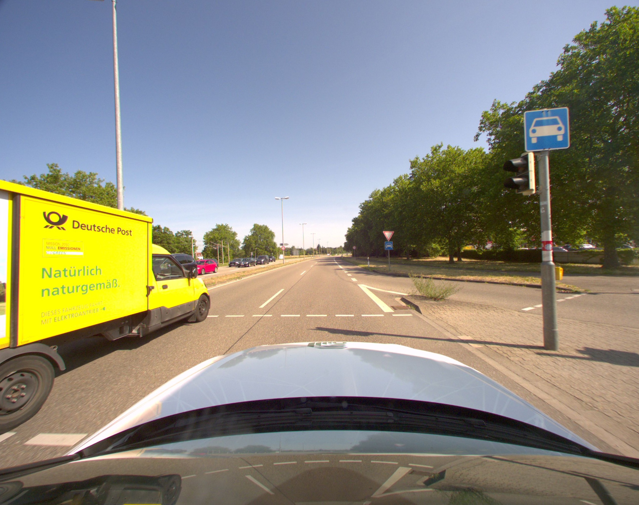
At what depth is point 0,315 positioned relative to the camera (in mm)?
2097

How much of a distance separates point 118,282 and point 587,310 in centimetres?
963

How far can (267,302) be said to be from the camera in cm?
785

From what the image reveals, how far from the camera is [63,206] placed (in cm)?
261

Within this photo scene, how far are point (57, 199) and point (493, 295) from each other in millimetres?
10332

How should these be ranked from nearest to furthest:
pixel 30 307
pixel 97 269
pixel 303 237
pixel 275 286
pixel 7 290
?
1. pixel 7 290
2. pixel 30 307
3. pixel 97 269
4. pixel 275 286
5. pixel 303 237

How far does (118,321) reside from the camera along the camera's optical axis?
10.9 feet

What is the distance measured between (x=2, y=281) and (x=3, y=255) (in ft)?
0.76

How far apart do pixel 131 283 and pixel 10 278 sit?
1.64 metres

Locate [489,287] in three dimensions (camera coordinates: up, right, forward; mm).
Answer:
(-1446, 6727, 9713)

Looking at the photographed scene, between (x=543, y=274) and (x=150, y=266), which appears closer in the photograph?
(x=150, y=266)

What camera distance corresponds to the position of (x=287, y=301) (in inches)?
309

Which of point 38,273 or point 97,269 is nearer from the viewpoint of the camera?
point 38,273

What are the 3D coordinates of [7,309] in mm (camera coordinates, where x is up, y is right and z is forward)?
(-511, -2826, 2134)

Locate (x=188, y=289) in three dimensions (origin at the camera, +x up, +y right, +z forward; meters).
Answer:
(-0.81, -2.92, 5.17)

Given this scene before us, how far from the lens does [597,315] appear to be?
5.31m

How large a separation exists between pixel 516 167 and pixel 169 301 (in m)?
6.28

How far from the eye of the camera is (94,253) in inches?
117

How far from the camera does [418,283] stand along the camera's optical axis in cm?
786

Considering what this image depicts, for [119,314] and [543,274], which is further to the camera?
[543,274]

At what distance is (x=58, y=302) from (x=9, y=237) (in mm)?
776

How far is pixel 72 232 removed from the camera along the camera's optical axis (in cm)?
271

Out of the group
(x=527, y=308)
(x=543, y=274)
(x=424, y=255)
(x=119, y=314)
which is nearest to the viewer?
(x=119, y=314)
